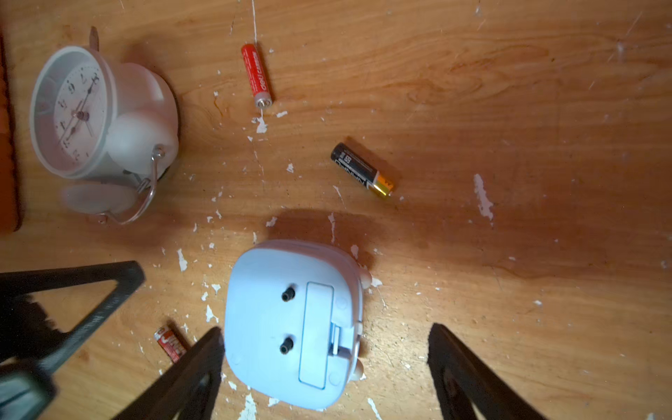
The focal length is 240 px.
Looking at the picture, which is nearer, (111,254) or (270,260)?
(270,260)

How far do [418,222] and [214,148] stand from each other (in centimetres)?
18.4

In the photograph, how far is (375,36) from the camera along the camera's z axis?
0.17 meters

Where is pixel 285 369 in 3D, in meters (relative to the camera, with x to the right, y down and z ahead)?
(-0.026, 0.094, 0.145)

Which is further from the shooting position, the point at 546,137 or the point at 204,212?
the point at 204,212

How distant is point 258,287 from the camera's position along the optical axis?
15.2 cm

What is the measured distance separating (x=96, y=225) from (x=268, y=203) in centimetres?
21.4

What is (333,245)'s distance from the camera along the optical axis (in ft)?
0.59

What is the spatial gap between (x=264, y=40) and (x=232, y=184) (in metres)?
0.12

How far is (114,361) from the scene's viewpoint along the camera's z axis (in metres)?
0.24

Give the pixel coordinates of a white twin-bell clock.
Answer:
[101,112]

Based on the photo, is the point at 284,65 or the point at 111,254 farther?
the point at 111,254

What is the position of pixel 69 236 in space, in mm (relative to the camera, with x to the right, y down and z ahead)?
(-299, 34, 271)

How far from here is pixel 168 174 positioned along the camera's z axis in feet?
0.75

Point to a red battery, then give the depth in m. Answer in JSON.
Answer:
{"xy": [256, 76], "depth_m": 0.188}

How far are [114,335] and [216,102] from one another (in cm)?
24.9

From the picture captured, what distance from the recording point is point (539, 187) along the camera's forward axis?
143mm

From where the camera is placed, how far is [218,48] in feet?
0.71

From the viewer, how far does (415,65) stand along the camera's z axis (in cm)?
16.6
